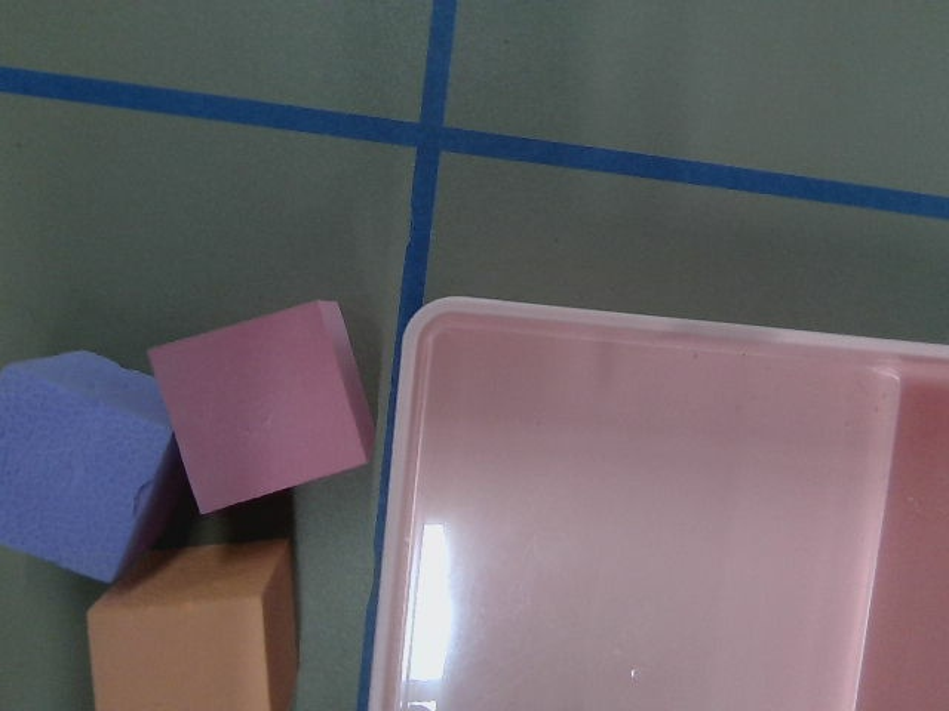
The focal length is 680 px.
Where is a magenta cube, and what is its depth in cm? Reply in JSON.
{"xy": [264, 399], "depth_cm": 23.5}
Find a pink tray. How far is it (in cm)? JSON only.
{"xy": [654, 514], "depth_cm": 31.1}
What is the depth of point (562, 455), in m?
0.305
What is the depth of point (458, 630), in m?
0.308
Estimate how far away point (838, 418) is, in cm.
31.5
